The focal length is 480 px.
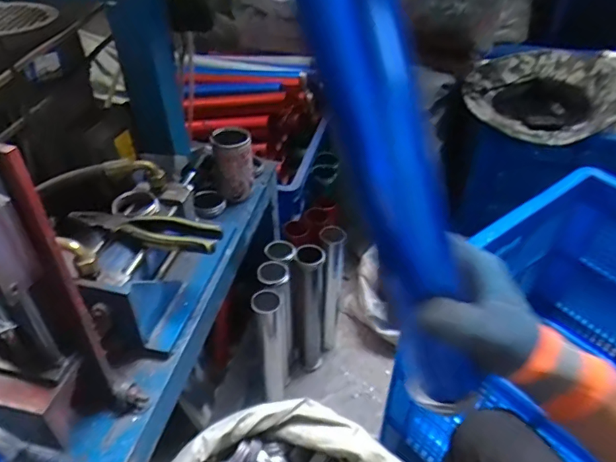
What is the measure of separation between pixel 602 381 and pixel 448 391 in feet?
0.354

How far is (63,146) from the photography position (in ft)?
2.348

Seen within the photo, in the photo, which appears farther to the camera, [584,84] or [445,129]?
[445,129]

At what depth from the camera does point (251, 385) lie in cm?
95.9

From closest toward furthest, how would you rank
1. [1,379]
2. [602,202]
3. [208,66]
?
[1,379] → [602,202] → [208,66]

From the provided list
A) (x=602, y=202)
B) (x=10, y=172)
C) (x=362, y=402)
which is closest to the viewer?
(x=10, y=172)

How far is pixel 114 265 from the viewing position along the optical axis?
22.32 inches

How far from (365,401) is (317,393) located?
11.1 cm

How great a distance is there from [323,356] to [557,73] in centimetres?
76.7

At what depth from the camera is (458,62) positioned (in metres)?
1.061

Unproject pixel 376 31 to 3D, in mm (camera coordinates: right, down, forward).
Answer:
(34, -101, 241)

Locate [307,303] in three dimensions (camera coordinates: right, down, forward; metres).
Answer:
(-0.001, 0.149, 0.977)

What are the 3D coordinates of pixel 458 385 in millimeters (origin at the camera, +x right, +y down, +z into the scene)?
(119, 123, 378)

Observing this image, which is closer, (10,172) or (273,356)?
(10,172)

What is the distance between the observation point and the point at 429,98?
1.013 meters

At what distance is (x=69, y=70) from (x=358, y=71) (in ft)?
1.942

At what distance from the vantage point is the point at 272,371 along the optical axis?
0.945 metres

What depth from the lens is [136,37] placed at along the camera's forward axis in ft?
2.172

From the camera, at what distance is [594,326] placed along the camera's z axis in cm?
94.1

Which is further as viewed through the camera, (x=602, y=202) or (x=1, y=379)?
(x=602, y=202)

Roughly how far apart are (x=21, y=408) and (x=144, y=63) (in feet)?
1.570

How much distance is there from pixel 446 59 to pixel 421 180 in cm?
91.6

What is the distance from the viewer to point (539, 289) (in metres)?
0.982
